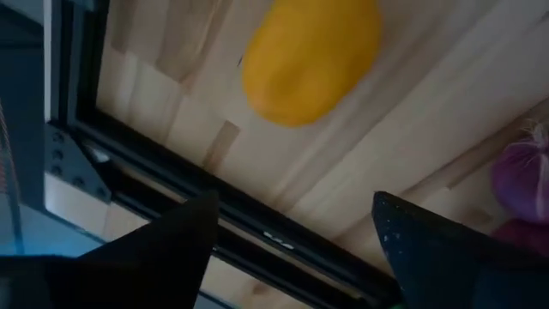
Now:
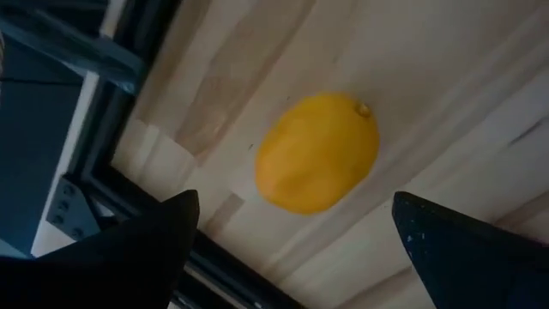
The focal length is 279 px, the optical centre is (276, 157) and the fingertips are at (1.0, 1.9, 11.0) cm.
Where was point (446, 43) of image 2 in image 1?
out of view
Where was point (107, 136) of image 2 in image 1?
[82, 69]
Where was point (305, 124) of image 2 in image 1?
[292, 6]
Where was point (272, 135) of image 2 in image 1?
[257, 33]
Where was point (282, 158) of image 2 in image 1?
[268, 54]
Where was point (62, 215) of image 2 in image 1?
[59, 165]
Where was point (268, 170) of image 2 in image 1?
[254, 70]
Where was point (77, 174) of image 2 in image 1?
[63, 119]
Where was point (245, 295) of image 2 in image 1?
[253, 225]
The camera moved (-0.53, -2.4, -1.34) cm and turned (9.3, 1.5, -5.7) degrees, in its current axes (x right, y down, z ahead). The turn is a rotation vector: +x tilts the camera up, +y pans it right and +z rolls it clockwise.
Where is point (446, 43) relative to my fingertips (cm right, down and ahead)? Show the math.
In image 1: out of view, so can't triangulate
Depth ≈ 13.6 cm
Right of the camera = (x − centre x) × depth / focal length = (446 − 276) × 13.6 / 279 = 8.3 cm
Down from the camera = (y − centre y) × depth / focal length = (43 − 157) × 13.6 / 279 = -5.6 cm
Offset = (right, down, depth) − fingertips = (8.3, -5.6, 13.6) − (1.0, 1.9, 11.0) = (7.3, -7.5, 2.6) cm
Would the fingertips close on that exact spot? no
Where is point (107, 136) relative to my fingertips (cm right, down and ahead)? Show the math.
In image 1: (82, 69)
Lens distortion: small
Corrected for the turn = (82, 69) rotated by (-9.3, -1.5, 5.7) degrees = (87, 97)
Disparity in y = 97 − 136 = -39 px
Pixels from centre = 97 − 157 = -60 px
Depth = (focal length × move down − pixels from centre × move ahead) / disparity = (279 × (-2.4) − (-60) × (-1.34)) / (-39) = (-669.6 − 80.4) / (-39) = -750 / (-39) = 19.2 cm
Right of the camera = (x − centre x) × depth / focal length = (107 − 276) × 19.2 / 279 = -11.6 cm
Down from the camera = (y − centre y) × depth / focal length = (136 − 157) × 19.2 / 279 = -1.4 cm
Offset = (right, down, depth) − fingertips = (-11.6, -1.4, 19.2) − (1.0, 1.9, 11.0) = (-12.6, -3.3, 8.2) cm
Would the fingertips close on that exact spot? no
